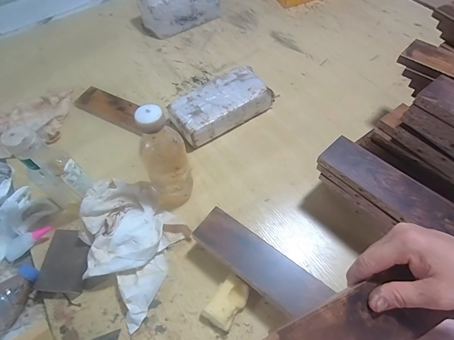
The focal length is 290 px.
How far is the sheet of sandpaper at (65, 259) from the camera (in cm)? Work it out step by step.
Edge pixels: (69, 230), (57, 292)
Real size ≈ 10.6 cm
Apparent size = √((69 − 57)² + (292 − 230)²) = 63 px
Distance from the camera = focal length × real size / apparent size = 290 × 10.6 / 63 = 48.8 cm
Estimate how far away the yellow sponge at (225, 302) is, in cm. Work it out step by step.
Edge pixels: (243, 281), (213, 324)
Real size ≈ 8.1 cm
Apparent size = √((243 − 213)² + (324 − 281)²) = 52 px
Distance from the camera = focal length × real size / apparent size = 290 × 8.1 / 52 = 45.2 cm
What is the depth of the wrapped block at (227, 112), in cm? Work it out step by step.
Edge pixels: (177, 128), (263, 82)
Real size ≈ 21.6 cm
Apparent size = √((263 − 177)² + (128 − 82)²) = 98 px
Distance from the camera = focal length × real size / apparent size = 290 × 21.6 / 98 = 63.9 cm
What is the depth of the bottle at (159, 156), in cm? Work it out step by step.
Edge pixels: (142, 105), (184, 202)
Real size ≈ 17.4 cm
Apparent size = √((184 − 142)² + (202 − 105)²) = 106 px
Distance from the camera = focal length × real size / apparent size = 290 × 17.4 / 106 = 47.6 cm
